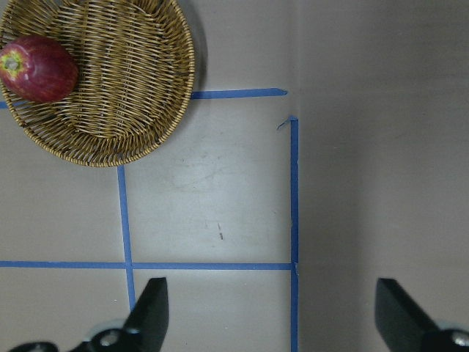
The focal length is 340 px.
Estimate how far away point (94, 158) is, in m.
0.432
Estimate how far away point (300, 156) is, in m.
0.443
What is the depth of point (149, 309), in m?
0.114
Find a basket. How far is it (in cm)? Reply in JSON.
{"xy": [130, 47], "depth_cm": 43.2}
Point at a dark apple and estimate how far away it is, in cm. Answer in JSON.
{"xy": [38, 70], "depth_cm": 37.9}
